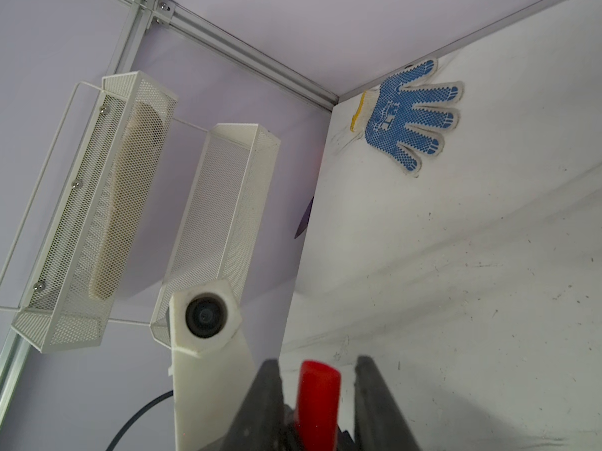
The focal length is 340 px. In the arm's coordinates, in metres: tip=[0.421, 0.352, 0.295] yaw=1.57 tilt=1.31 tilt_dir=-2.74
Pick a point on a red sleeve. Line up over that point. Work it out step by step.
Red sleeve: at (320, 410)
Spot straight below the gripper: (315, 376)
Error right in the picture ≈ 0.006 m
Error up in the picture ≈ -0.008 m
Picture right, in the arm's axes = (cos(yaw), sin(yaw)) = (cos(1.57), sin(1.57)) = (0.001, 1.000)
Picture up, in the arm's axes = (-sin(yaw), cos(yaw)) = (-1.000, 0.001)
Move = error right * picture right + error up * picture up = 0.006 * (0.001, 1.000) + (-0.008) * (-1.000, 0.001) = (0.008, 0.006) m
Target = tip + move = (0.421, 0.352) + (0.008, 0.006) = (0.429, 0.358) m
Distance to move = sqrt(0.008^2 + 0.006^2) = 0.010 m
Lined up already (within 0.02 m)? 0.010 < 0.02, so yes
